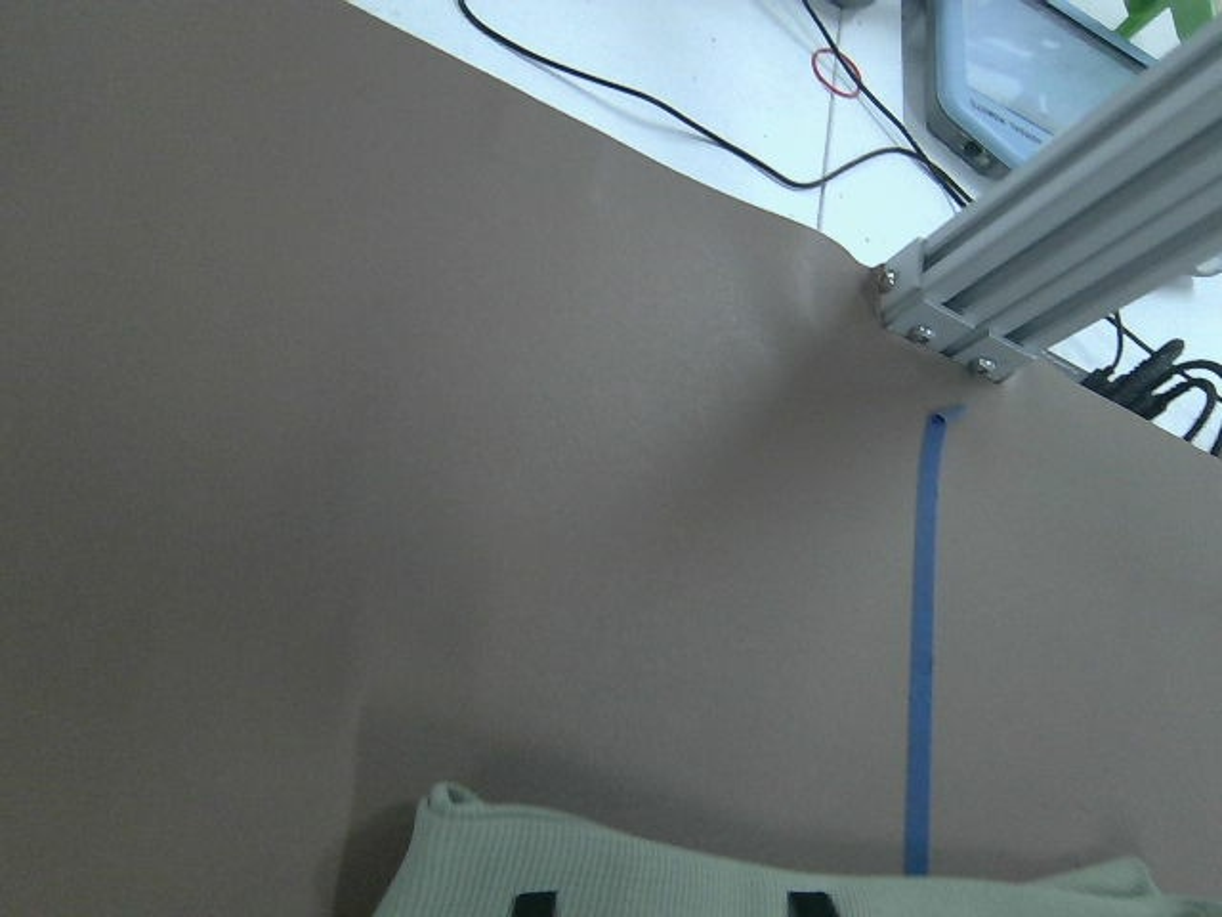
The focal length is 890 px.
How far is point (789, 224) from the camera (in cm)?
35.7
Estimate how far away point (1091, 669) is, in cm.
34.2
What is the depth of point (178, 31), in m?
0.271
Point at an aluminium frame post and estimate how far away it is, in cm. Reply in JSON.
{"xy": [1051, 247], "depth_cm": 30.6}
